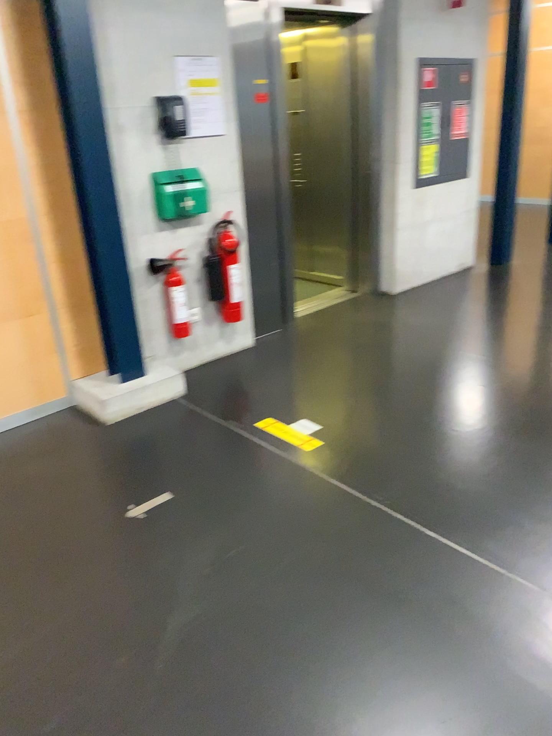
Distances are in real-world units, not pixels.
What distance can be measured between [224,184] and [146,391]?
4.60 ft

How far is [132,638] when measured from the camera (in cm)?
188

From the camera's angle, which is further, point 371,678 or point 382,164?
point 382,164

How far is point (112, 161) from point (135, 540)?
6.57ft

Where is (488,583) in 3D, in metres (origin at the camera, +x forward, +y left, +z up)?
(2.00, -0.70, -0.73)

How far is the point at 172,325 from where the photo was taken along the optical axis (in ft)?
12.5

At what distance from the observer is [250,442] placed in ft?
9.72

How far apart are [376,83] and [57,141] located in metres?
2.62

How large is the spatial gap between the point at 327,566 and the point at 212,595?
1.34 feet

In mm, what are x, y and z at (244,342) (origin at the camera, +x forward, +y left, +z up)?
(4234, 211, 124)

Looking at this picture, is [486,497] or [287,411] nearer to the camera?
[486,497]

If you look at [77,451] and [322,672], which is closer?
[322,672]

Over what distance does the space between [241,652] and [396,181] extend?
401 centimetres

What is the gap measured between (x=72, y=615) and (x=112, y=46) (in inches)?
105

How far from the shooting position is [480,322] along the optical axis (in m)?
4.34

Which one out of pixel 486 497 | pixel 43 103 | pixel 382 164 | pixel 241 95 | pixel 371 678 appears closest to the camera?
pixel 371 678

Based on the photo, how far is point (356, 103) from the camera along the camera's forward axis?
4.89m

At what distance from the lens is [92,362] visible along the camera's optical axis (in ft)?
11.3

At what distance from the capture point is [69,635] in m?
1.91

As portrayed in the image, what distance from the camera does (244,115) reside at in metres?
3.88

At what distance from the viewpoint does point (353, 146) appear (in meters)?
4.95

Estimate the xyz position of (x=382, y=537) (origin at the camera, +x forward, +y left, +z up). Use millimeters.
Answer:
(2256, -398, -657)

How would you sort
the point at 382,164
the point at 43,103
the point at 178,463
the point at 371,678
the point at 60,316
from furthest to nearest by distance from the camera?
the point at 382,164 > the point at 60,316 > the point at 43,103 > the point at 178,463 > the point at 371,678
